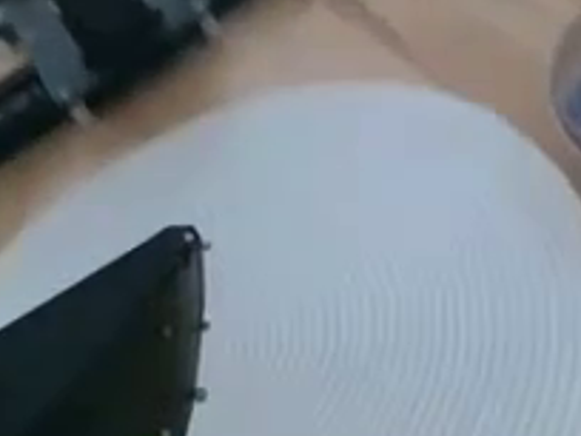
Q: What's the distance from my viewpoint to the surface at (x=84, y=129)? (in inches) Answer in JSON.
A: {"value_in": 25}
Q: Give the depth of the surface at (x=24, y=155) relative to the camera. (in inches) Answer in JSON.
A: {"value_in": 25}
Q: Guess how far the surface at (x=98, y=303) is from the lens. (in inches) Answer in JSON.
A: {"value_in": 3}
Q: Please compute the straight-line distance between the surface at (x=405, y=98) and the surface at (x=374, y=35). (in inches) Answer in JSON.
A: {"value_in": 3}
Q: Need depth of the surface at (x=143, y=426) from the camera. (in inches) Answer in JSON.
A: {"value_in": 4}
